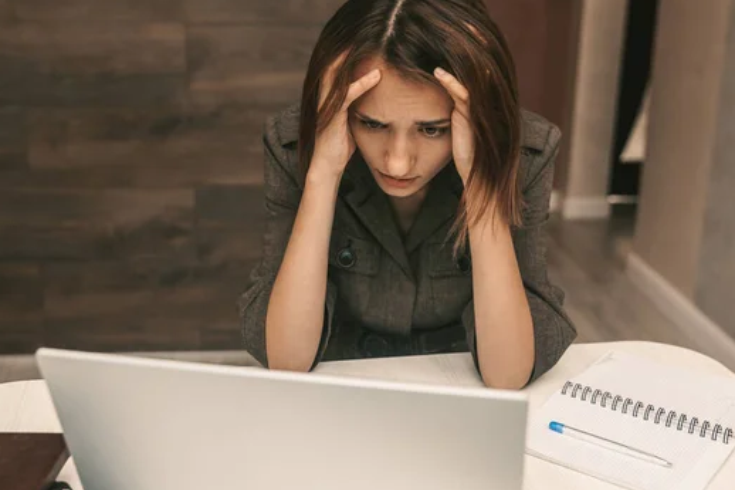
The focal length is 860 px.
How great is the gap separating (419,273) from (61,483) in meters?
0.68

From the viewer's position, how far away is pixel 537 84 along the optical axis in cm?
440

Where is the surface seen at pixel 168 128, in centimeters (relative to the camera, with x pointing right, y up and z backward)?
(-59, 35, -255)

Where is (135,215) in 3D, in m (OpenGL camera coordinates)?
(-0.71, 0.09, -2.63)

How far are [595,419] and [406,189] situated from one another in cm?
41

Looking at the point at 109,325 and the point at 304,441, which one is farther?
the point at 109,325

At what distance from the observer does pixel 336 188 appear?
4.19 ft

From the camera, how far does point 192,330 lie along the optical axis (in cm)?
275

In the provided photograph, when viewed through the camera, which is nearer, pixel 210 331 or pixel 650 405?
pixel 650 405

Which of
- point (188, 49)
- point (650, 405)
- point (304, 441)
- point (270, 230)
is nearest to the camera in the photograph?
point (304, 441)

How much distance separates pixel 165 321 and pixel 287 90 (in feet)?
2.75

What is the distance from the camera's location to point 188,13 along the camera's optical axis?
2.45 metres

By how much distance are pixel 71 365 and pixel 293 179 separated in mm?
721

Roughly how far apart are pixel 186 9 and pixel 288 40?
11.9 inches

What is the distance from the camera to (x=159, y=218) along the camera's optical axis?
8.65 feet

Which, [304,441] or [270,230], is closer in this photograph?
[304,441]

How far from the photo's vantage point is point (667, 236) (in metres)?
3.39

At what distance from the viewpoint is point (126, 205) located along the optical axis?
2619 millimetres

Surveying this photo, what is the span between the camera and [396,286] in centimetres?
140

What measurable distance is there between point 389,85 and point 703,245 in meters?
2.25

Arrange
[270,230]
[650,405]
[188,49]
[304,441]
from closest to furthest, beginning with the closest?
[304,441]
[650,405]
[270,230]
[188,49]

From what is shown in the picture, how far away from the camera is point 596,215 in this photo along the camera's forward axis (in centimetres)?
447

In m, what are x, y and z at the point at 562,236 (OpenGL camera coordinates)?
(0.95, 0.04, -4.18)
